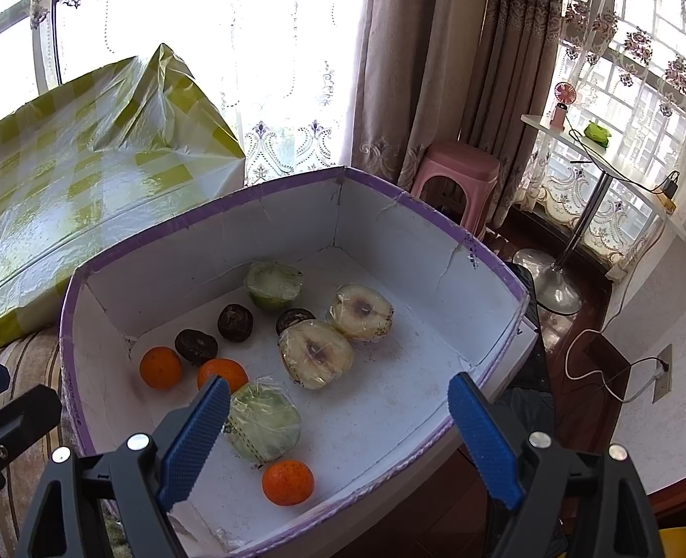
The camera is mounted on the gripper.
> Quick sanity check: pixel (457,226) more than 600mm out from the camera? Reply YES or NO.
NO
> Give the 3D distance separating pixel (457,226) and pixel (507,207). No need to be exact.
1344mm
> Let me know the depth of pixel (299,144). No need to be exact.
1081mm
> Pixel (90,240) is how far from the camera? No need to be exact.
225mm
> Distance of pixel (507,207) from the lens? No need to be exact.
1361mm
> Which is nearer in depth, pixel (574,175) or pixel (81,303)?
Pixel (81,303)
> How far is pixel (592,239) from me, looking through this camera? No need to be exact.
1251mm
